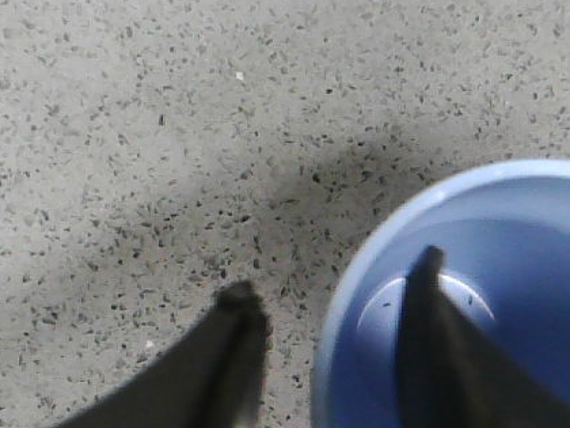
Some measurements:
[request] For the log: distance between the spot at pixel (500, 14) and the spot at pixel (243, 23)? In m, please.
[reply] 0.088 m
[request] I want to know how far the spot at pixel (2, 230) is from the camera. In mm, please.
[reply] 216 mm
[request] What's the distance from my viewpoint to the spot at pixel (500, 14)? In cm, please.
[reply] 22.0 cm
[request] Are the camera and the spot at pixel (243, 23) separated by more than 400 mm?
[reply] Nope
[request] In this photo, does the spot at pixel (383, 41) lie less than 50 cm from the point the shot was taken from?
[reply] Yep
